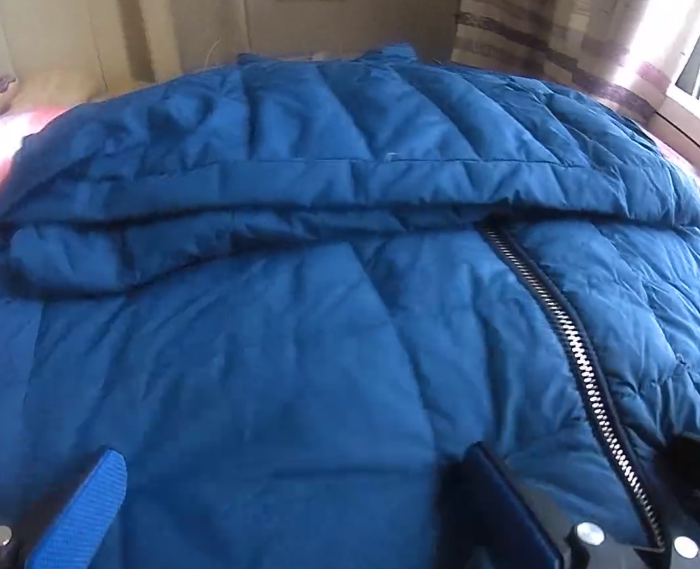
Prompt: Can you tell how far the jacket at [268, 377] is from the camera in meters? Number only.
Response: 0.120

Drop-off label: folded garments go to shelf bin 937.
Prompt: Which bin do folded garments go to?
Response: Shelf bin 937

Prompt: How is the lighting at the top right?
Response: It is very bright, with light coming in by the window.

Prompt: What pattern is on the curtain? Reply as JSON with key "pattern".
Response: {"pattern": "stripes"}

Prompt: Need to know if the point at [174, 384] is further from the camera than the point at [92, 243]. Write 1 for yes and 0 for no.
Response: 0

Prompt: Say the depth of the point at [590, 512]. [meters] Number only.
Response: 0.091

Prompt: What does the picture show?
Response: A blue quilted garment with a metal zipper lies spread out in front of a gripper, with a patterned curtain behind it.

